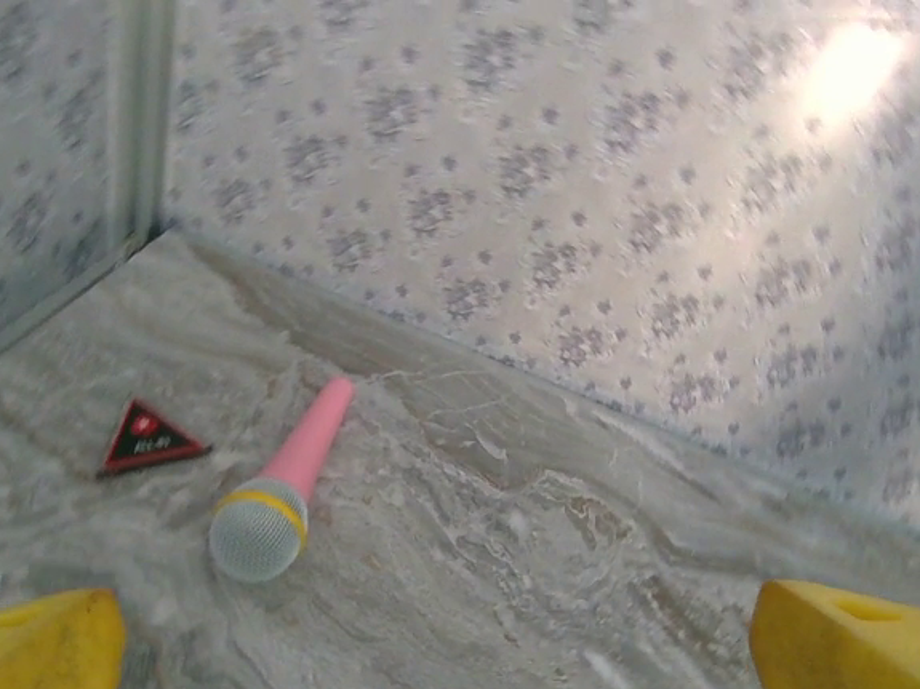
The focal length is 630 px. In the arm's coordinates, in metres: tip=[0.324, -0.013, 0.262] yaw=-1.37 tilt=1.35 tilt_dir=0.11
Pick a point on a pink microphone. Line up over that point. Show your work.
Pink microphone: at (280, 488)
Going straight down, the gripper lands: below the image
Error right in the image ~ -0.017 m
Error up in the image ~ 0.183 m
Image right, in the arm's axes = (cos(yaw), sin(yaw)) = (cos(-1.37), sin(-1.37)) = (0.199, -0.980)
Image up, in the arm's axes = (-sin(yaw), cos(yaw)) = (0.980, 0.199)
Move = error right * image right + error up * image up = -0.017 * (0.199, -0.980) + 0.183 * (0.980, 0.199) = (0.176, 0.053) m
New position = tip + move = (0.324, -0.013) + (0.176, 0.053) = (0.500, 0.040) m
Length of the move = sqrt(0.176**2 + 0.053**2) = 0.184 m
Lined up to begin with (within 0.02 m)? 0.184 >= 0.02, so no
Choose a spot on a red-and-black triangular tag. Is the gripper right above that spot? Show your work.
Red-and-black triangular tag: at (148, 437)
Going straight down, the gripper lands: below the image
Error right in the image ~ -0.103 m
Error up in the image ~ 0.232 m
Image right, in the arm's axes = (cos(yaw), sin(yaw)) = (cos(-1.37), sin(-1.37)) = (0.199, -0.980)
Image up, in the arm's axes = (-sin(yaw), cos(yaw)) = (0.980, 0.199)
Move = error right * image right + error up * image up = -0.103 * (0.199, -0.980) + 0.232 * (0.980, 0.199) = (0.207, 0.147) m
New position = tip + move = (0.324, -0.013) + (0.207, 0.147) = (0.531, 0.134) m
Length of the move = sqrt(0.207**2 + 0.147**2) = 0.254 m
Lined up (within 0.02 m)? 0.254 >= 0.02, so no
